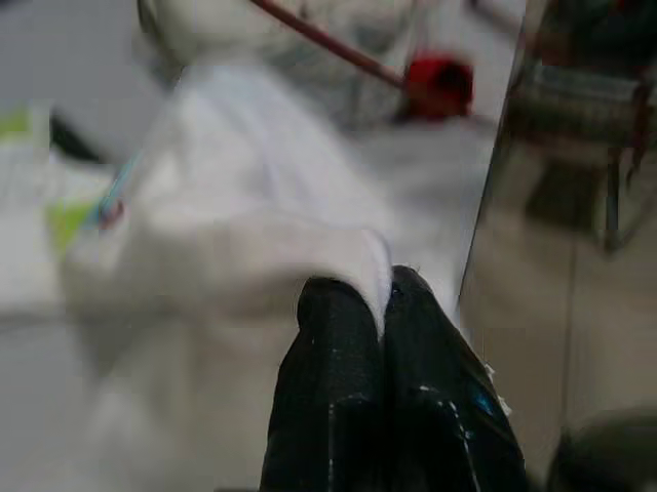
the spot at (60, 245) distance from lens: 11.6 inches
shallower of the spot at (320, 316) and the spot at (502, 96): the spot at (320, 316)
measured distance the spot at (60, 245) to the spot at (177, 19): 8.9 inches
